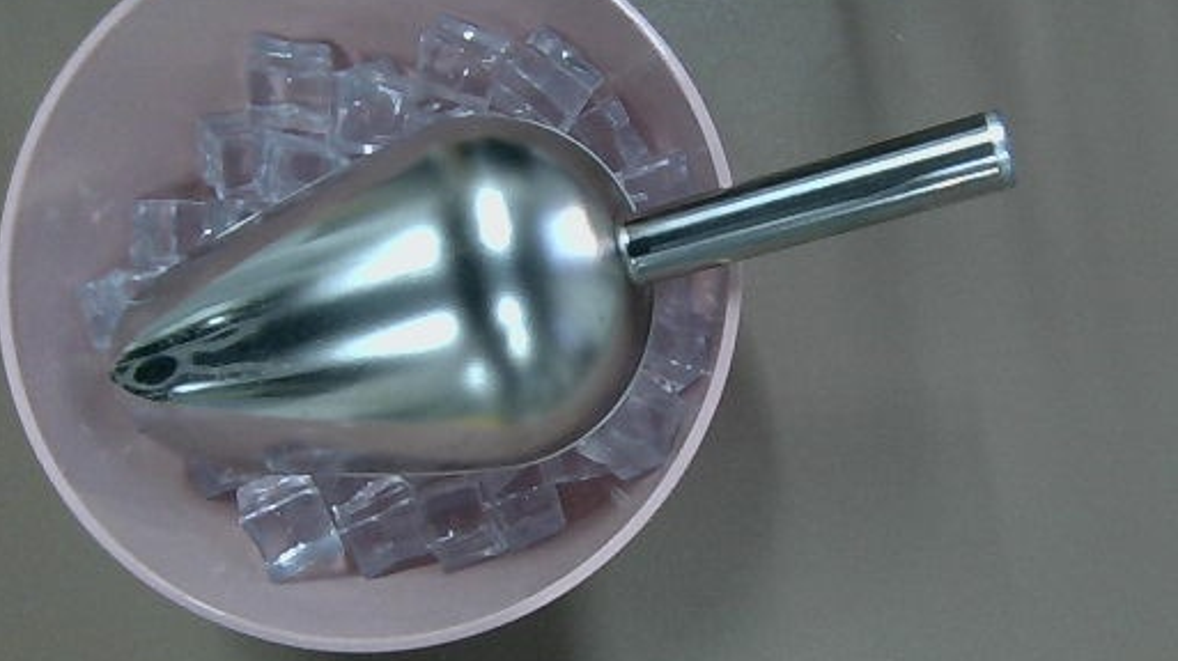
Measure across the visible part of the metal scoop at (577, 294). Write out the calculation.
True size ≈ 7.8 cm
Endpoints: (489, 118), (626, 391)
Size in pixels = √((626 − 489)² + (391 − 118)²) = 305 px
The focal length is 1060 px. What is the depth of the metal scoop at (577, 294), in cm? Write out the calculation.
Depth = focal length × true size ÷ size in pixels = 1060 × 7.8 ÷ 305 = 27.1 cm
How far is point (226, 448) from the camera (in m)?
0.30
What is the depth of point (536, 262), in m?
0.26
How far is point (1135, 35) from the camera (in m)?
0.37
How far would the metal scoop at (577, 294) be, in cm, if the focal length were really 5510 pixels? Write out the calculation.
Depth = focal length × true size ÷ size in pixels = 5510 × 7.8 ÷ 305 = 140.9 cm
